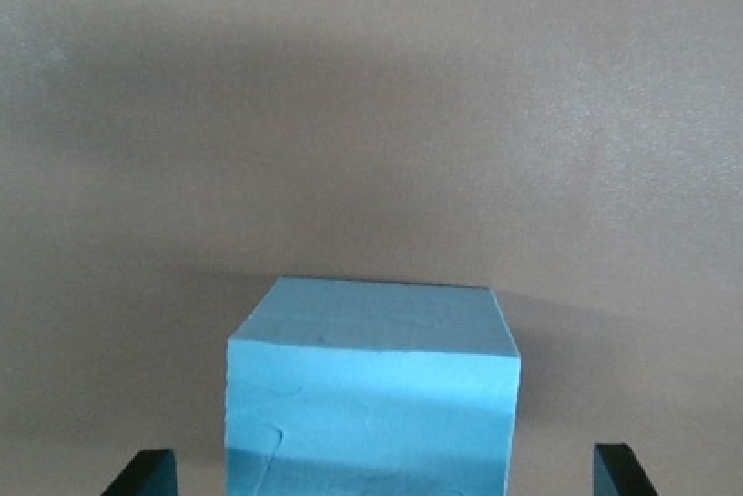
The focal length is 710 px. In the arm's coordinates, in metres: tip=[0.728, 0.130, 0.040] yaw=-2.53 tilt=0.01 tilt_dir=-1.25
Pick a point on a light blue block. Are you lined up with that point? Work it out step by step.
Light blue block: at (374, 391)
Going straight down, the gripper lands at: (385, 458)
Error right in the picture ≈ -0.001 m
Error up in the picture ≈ 0.021 m
Picture right, in the arm's axes = (cos(yaw), sin(yaw)) = (cos(-2.53), sin(-2.53)) = (-0.819, -0.574)
Picture up, in the arm's axes = (-sin(yaw), cos(yaw)) = (0.574, -0.819)
Move = error right × picture right + error up × picture up = -0.001 × (-0.819, -0.574) + 0.021 × (0.574, -0.819) = (0.013, -0.017) m
Goal = tip + move = (0.728, 0.130) + (0.013, -0.017) = (0.741, 0.113) m
Distance to move = √(0.013² + (-0.017)²) = 0.021 m
Lined up (within 0.02 m)? 0.021 ≥ 0.02, so no
